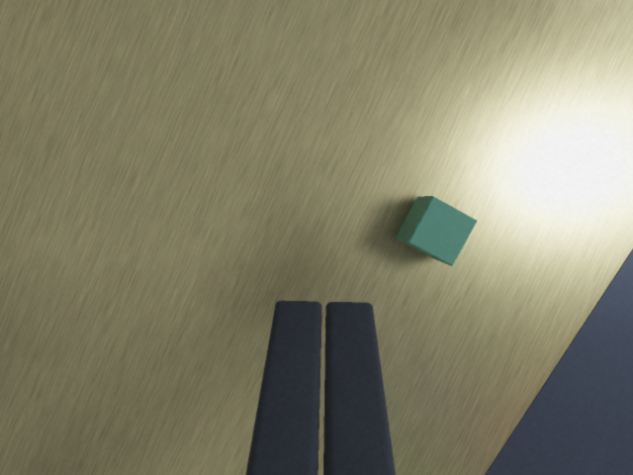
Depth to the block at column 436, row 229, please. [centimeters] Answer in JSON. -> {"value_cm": 18.0}
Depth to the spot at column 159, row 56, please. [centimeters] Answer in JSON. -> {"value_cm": 18.8}
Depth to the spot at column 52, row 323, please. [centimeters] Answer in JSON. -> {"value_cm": 19.6}
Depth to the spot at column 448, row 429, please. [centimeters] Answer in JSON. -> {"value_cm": 21.3}
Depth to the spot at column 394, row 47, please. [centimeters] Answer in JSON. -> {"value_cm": 19.4}
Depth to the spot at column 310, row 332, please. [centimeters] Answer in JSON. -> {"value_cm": 9.2}
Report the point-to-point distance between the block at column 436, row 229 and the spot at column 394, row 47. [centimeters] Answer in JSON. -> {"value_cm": 8.7}
